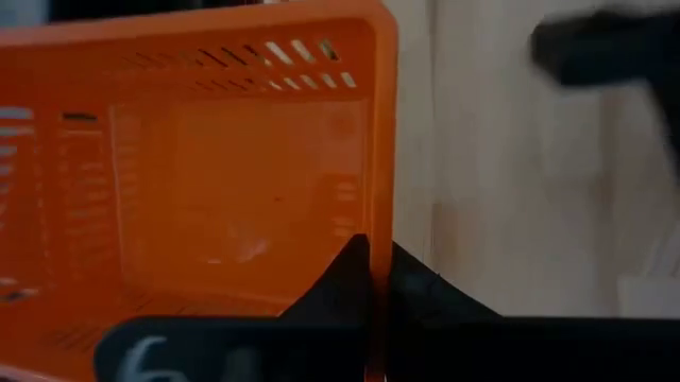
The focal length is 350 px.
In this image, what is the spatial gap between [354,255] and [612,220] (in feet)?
0.88

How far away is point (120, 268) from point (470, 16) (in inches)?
13.94

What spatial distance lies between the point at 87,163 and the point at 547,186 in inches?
12.89

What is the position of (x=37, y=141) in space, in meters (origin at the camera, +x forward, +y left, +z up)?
(0.176, 0.158, 0.027)

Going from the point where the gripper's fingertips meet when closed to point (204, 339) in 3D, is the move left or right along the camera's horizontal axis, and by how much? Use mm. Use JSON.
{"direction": "left", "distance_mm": 24}

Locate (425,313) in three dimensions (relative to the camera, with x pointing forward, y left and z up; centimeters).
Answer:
(6.1, -1.5, -2.1)

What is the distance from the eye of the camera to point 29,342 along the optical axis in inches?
6.13

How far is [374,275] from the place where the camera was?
81mm

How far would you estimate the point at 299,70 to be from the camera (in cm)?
13.0

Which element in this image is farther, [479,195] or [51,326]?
[479,195]

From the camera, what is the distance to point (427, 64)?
335 millimetres

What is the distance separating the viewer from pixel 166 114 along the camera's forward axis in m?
0.19

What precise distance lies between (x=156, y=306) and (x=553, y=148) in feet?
1.02

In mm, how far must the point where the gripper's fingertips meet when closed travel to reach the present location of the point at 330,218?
69

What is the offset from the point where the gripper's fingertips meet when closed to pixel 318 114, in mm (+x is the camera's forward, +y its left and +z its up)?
(63, 22, 59)

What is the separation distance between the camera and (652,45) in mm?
126

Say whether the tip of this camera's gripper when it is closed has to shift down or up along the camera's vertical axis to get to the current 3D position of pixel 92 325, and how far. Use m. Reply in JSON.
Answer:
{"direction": "down", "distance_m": 0.047}

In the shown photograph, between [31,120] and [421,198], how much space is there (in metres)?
0.28

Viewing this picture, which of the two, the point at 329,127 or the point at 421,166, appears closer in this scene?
the point at 329,127

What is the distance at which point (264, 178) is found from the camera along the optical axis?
18.4cm

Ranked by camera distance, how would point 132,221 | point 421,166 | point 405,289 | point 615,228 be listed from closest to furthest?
point 405,289
point 132,221
point 615,228
point 421,166

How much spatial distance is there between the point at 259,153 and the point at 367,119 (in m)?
0.06

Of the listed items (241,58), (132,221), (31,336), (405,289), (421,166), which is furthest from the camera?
(421,166)

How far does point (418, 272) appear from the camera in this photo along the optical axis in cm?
7.7

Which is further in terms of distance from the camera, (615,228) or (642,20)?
(615,228)

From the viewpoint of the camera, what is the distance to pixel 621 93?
0.27 meters

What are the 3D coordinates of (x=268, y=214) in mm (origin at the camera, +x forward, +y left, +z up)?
(185, 40, -11)
